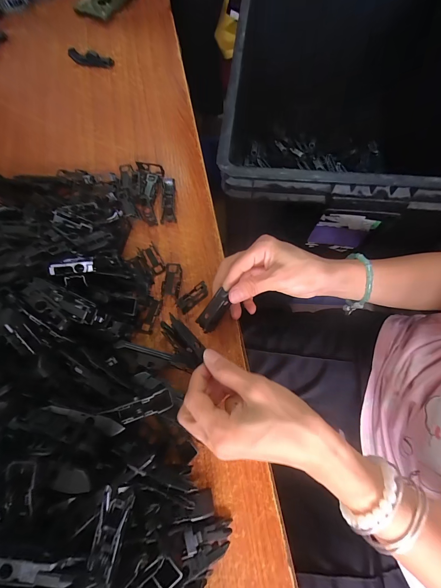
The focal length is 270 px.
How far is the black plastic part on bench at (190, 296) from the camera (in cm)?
30.2
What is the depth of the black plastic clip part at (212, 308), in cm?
27.4
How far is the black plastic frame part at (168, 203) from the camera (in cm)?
34.7
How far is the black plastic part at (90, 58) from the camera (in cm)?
44.8
